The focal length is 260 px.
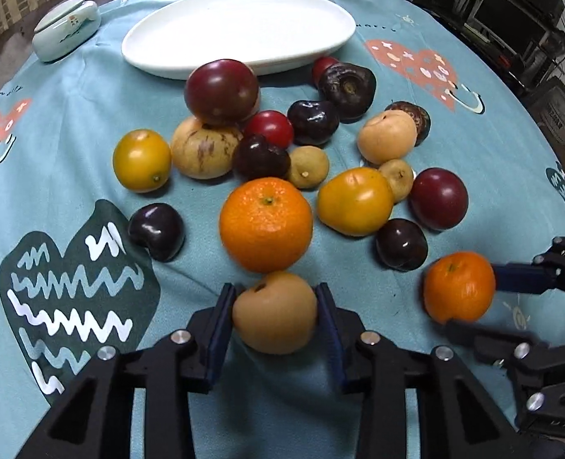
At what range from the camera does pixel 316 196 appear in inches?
5.98

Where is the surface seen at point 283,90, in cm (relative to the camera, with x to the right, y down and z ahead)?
(0.1, -11.2, 18.4)

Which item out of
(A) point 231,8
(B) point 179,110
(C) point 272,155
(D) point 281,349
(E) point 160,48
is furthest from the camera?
(A) point 231,8

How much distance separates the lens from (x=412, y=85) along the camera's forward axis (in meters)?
0.215

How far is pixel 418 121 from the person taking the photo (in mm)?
167

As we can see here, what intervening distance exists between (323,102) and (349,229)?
0.090m

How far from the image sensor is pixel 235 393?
0.348 feet

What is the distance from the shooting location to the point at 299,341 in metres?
0.101

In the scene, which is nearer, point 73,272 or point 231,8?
point 73,272

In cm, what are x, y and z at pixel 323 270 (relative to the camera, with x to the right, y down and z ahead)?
(2.2, 2.2, 13.5)

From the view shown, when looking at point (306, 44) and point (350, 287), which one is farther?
point (306, 44)

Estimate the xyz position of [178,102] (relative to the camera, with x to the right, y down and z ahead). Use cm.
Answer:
(-8.5, -10.4, 17.7)

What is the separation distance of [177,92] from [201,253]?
5.73 inches

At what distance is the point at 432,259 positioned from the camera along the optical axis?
14.4cm

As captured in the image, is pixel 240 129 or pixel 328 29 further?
pixel 328 29

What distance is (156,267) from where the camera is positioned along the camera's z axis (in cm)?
12.4

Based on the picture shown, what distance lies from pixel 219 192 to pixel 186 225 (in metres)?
0.029

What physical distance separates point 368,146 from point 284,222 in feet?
0.281

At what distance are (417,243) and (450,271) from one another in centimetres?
2.5

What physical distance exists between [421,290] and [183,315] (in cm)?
13.6

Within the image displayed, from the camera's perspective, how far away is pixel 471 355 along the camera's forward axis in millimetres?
116

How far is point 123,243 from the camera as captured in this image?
0.121 meters

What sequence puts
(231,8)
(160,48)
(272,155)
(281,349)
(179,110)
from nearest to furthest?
1. (281,349)
2. (272,155)
3. (179,110)
4. (160,48)
5. (231,8)
